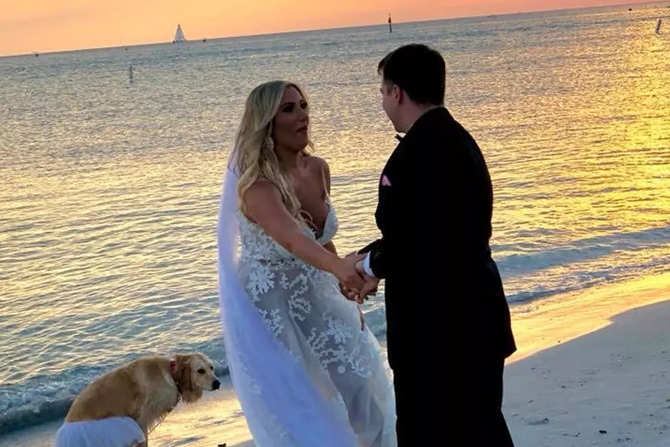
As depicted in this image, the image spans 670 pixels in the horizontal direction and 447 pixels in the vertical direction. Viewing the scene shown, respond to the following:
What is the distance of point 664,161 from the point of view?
55.0ft

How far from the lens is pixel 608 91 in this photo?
3388 centimetres

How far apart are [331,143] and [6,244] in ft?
38.3

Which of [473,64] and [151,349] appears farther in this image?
[473,64]

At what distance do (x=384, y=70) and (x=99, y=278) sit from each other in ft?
28.6

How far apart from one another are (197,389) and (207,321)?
449cm

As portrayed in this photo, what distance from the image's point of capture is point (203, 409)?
22.7ft

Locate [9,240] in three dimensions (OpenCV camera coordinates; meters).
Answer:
(-5.18, 0.27, 13.55)

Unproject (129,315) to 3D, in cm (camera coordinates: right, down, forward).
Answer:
(-231, 103, 955)

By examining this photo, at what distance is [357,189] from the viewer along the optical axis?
1600 centimetres

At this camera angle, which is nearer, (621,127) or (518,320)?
(518,320)

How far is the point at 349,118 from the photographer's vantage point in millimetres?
29891

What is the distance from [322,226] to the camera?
413cm

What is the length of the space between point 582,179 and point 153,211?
25.9 feet

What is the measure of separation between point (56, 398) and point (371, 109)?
25.9 meters

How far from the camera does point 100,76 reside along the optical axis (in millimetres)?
76688

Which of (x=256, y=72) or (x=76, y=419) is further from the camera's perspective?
(x=256, y=72)

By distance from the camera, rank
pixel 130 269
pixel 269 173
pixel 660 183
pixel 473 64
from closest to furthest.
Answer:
pixel 269 173
pixel 130 269
pixel 660 183
pixel 473 64

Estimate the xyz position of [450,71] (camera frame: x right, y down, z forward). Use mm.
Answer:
(7224, -9461, 53000)

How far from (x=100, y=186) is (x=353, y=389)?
51.1 feet

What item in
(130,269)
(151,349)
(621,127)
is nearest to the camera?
(151,349)

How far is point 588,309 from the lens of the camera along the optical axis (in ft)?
28.6

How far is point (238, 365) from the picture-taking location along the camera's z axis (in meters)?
3.90
